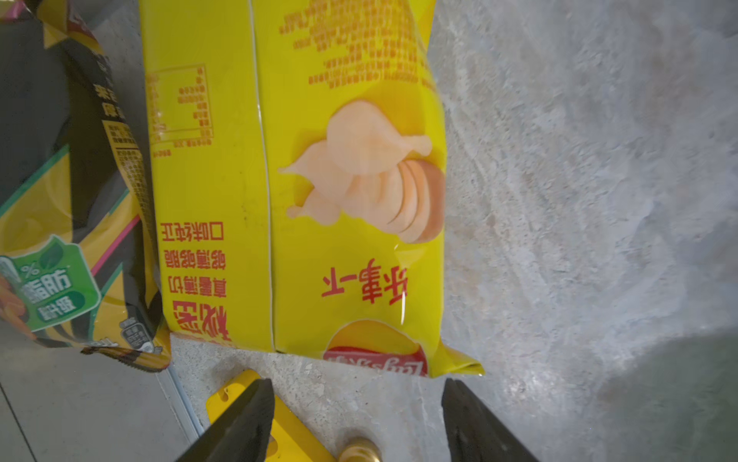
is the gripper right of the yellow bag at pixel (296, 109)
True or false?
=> true
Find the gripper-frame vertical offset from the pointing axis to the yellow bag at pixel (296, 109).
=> up by 3.4 inches
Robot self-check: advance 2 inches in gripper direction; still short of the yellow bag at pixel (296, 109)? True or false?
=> false
